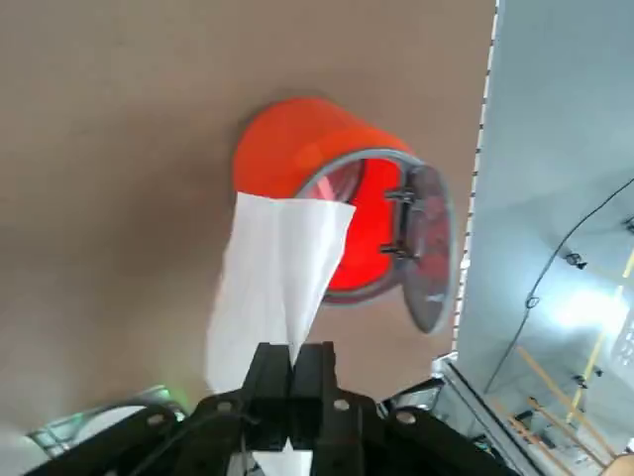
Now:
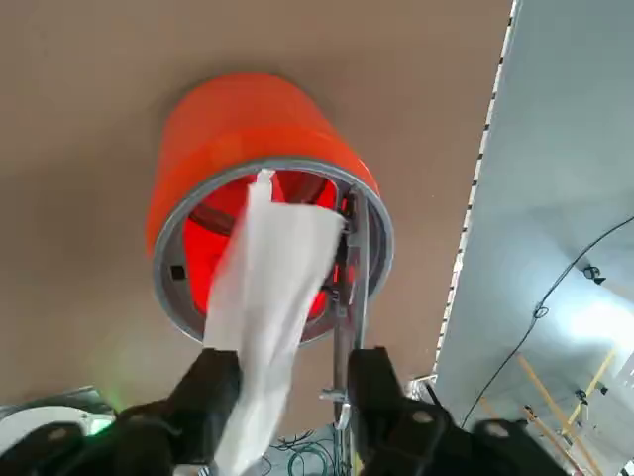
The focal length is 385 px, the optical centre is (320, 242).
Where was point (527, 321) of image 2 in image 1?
[521, 312]
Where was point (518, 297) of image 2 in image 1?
[510, 290]
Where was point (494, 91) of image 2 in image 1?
[485, 96]
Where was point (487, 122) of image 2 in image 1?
[481, 122]
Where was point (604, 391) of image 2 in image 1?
[600, 373]
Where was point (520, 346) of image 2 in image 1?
[517, 338]
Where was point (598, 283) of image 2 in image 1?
[581, 268]
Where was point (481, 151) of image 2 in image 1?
[478, 146]
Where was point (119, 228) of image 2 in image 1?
[194, 234]
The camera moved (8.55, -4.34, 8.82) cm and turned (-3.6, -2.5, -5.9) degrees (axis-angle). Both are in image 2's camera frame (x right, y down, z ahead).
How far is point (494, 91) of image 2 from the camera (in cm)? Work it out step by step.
Same point in image 1: (485, 96)
Lens distortion: small
Without the rotation = (485, 96) rotated by (3.6, 2.5, 5.9) degrees = (526, 84)
Disparity in x = 526 - 494 = 32 px
Pixels from centre = 526 - 320 = 206 px
Depth = (focal length * move right - pixels from centre * move ahead) / disparity = (385 * 8.55 - 206 * 8.82) / 32 = (3291.75 - 1816.92) / 32 = 1474.83 / 32 = 46.1 cm
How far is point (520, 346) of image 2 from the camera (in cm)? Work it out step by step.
Same point in image 1: (517, 338)
Lens distortion: small
Without the rotation = (517, 338) rotated by (3.6, 2.5, 5.9) degrees = (526, 335)
Disparity in y = 335 - 346 = -11 px
Pixels from centre = 335 - 242 = 93 px
Depth = (focal length * move down - pixels from centre * move ahead) / disparity = (385 * (-4.34) - 93 * 8.82) / (-11) = (-1670.9 - 820.26) / (-11) = -2491.16 / (-11) = 226.5 cm
